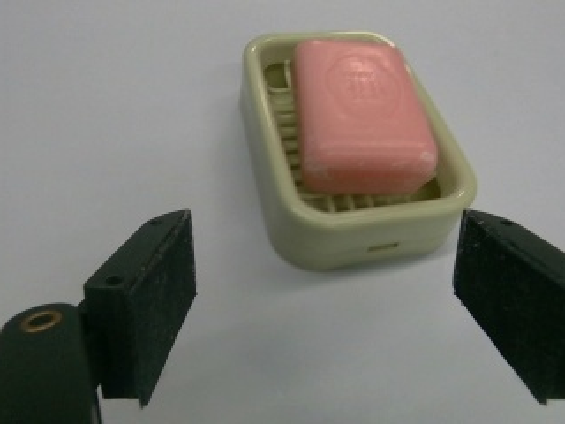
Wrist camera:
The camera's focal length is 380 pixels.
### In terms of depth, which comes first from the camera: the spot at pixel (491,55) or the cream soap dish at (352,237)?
the cream soap dish at (352,237)

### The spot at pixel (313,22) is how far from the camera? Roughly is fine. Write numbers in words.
twenty-seven centimetres

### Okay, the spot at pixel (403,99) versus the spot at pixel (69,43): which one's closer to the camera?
the spot at pixel (403,99)

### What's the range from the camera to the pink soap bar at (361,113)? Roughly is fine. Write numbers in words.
fifteen centimetres

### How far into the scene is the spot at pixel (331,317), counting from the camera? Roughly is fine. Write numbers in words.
fifteen centimetres

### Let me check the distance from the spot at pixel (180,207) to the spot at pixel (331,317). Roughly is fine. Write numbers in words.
eight centimetres

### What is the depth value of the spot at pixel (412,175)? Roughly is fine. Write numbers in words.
fifteen centimetres

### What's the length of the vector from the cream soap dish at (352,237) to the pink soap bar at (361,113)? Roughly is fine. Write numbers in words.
five centimetres

